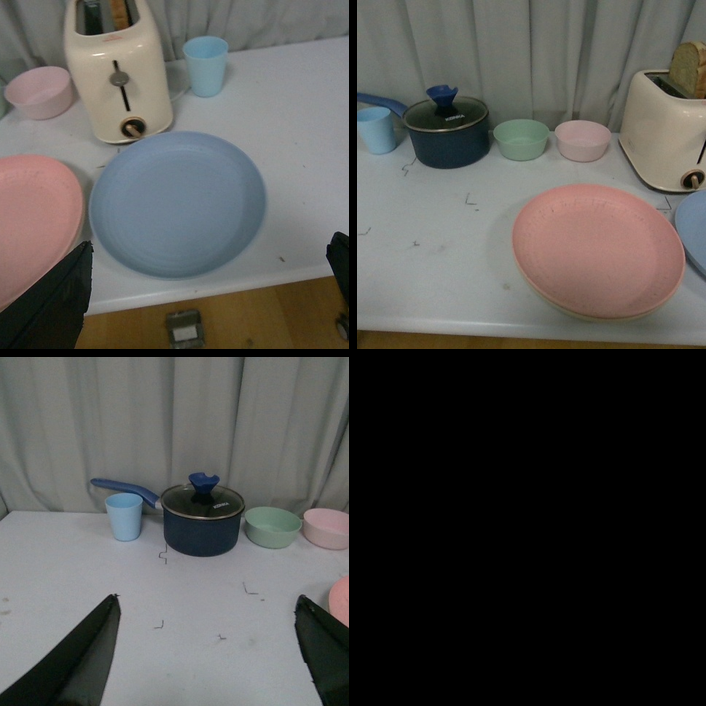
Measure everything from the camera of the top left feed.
### What would it take, sideways and vertically, for the arm to point at the cream toaster at (117, 72) (inches)?
left by 3.2 / up by 0.1

### How far are the fingers' ends from the blue plate at (177, 204) (inches)? Digits only.
11.2

### How much more must the gripper move forward for its fingers to be level with the cream toaster at (117, 72) (inches)? Digits only.
11.8

